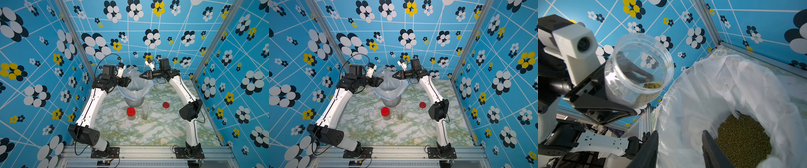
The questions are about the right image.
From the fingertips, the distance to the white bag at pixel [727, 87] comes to 7.8 inches.
